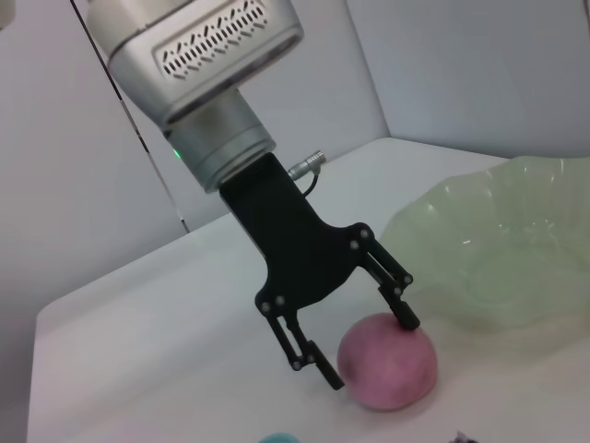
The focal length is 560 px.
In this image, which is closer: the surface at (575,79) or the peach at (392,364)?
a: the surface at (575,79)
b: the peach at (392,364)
b: the peach at (392,364)
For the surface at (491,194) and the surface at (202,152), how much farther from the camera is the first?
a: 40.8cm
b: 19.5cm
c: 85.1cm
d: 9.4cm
b: 19.5cm
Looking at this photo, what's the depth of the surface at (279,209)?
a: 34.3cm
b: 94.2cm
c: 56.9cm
a: 34.3cm
